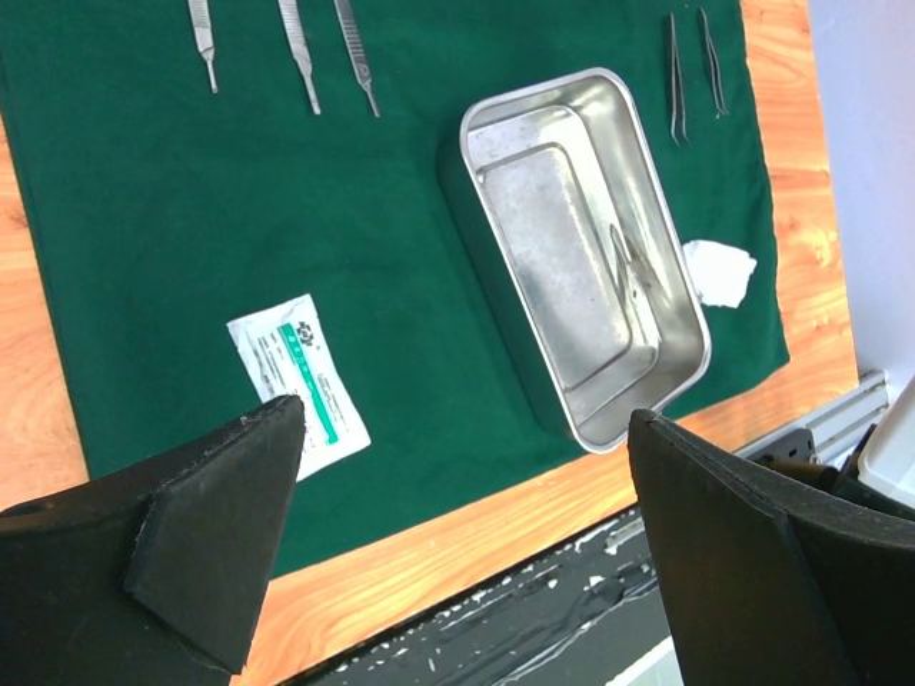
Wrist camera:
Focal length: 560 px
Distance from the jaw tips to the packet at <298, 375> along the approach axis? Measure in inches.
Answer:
4
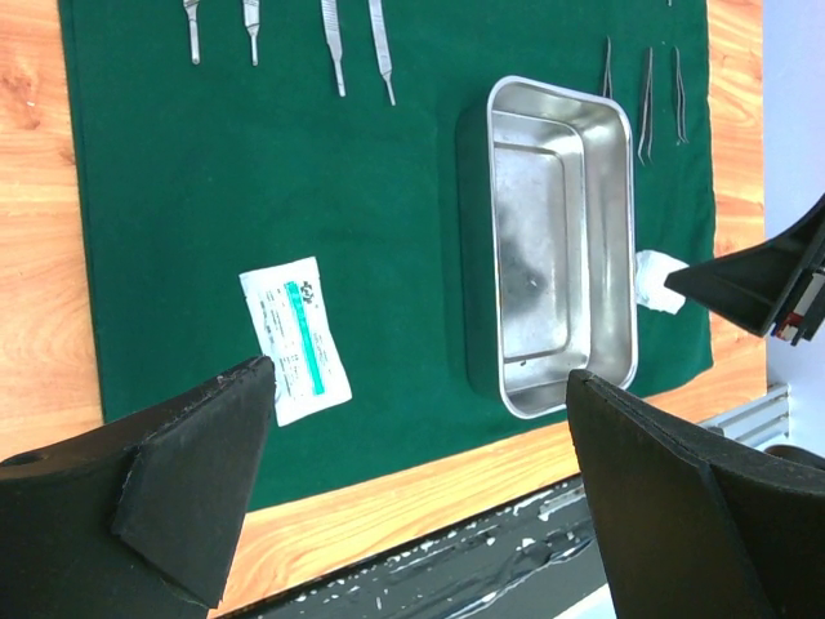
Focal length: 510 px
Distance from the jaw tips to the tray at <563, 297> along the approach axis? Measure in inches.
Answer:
8
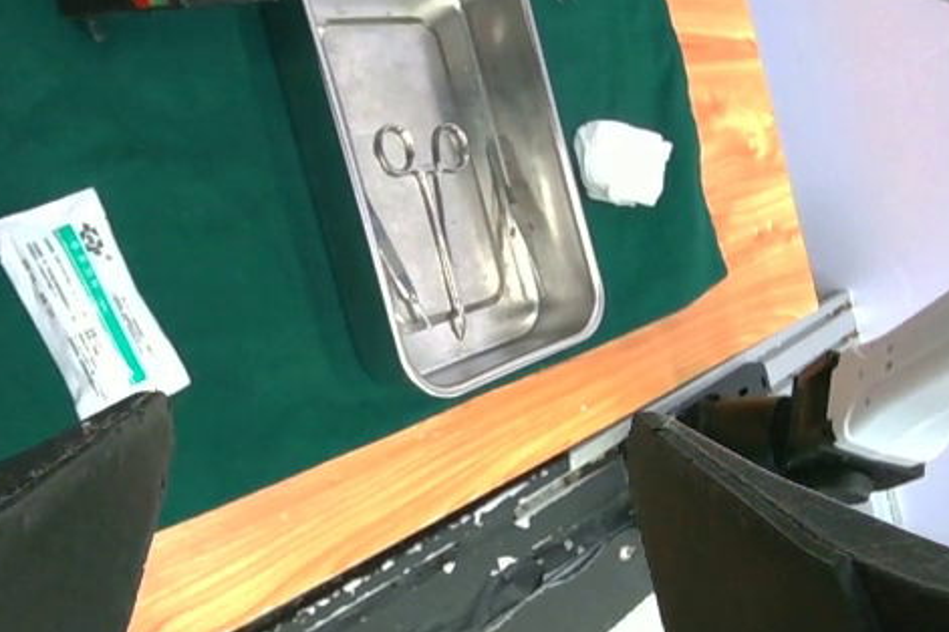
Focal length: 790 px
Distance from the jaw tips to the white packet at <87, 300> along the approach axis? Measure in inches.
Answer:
5
